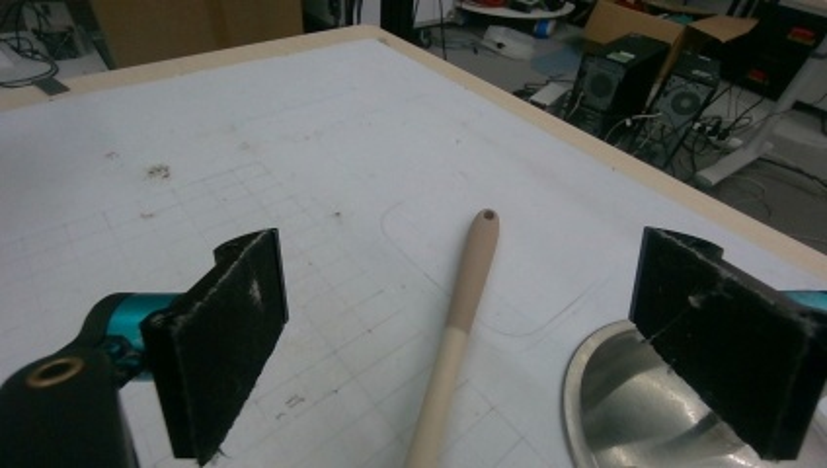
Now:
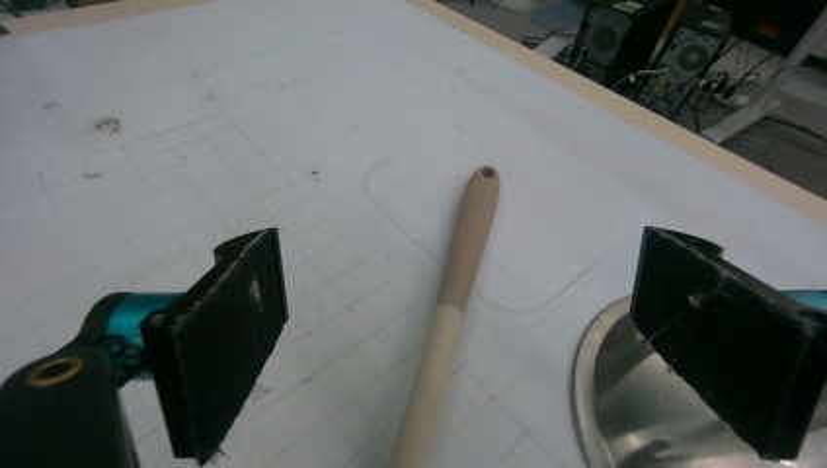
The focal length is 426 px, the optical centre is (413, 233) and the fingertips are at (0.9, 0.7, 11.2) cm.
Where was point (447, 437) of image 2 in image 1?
[454, 441]
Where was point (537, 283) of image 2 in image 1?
[532, 311]
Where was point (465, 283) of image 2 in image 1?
[469, 310]
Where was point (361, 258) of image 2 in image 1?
[380, 288]
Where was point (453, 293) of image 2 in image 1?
[459, 317]
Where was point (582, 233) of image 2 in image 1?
[572, 267]
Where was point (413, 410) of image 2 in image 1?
[426, 415]
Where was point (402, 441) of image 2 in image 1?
[417, 442]
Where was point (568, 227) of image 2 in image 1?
[560, 262]
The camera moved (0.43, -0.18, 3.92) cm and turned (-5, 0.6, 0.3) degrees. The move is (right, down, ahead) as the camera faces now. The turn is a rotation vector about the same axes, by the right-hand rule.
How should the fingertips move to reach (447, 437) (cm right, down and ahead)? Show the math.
Match in image 1: (454, 441)
Lens distortion: small
Corrected for the turn = (454, 441) rotated by (5, -0.6, -0.3) degrees = (449, 396)
Disparity in y = 396 - 437 = -41 px
Pixels from centre = 396 - 233 = 163 px
Depth = (focal length * move down - pixels from centre * move ahead) / disparity = (426 * (-0.18) - 163 * 3.92) / (-41) = (-76.68 - 638.96) / (-41) = -715.64 / (-41) = 17.5 cm
Right of the camera = (x - centre x) * depth / focal length = (447 - 413) * 17.5 / 426 = 1.4 cm
Down from the camera = (y - centre y) * depth / focal length = (437 - 233) * 17.5 / 426 = 8.4 cm
Offset = (right, down, depth) - fingertips = (1.4, 8.4, 17.5) - (0.9, 0.7, 11.2) = (0.5, 7.7, 6.3) cm
Between the fingers? no
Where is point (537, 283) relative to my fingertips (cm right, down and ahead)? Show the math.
Match in image 1: (532, 311)
Lens distortion: small
Corrected for the turn = (532, 311) rotated by (5, -0.6, -0.3) degrees = (526, 272)
Disparity in x = 526 - 537 = -11 px
Pixels from centre = 526 - 413 = 113 px
Depth = (focal length * move right - pixels from centre * move ahead) / disparity = (426 * 0.43 - 113 * 3.92) / (-11) = (183.18 - 442.96) / (-11) = -259.78 / (-11) = 23.6 cm
Right of the camera = (x - centre x) * depth / focal length = (537 - 413) * 23.6 / 426 = 6.9 cm
Down from the camera = (y - centre y) * depth / focal length = (283 - 233) * 23.6 / 426 = 2.8 cm
Offset = (right, down, depth) - fingertips = (6.9, 2.8, 23.6) - (0.9, 0.7, 11.2) = (6.0, 2.1, 12.4) cm
Between the fingers? no
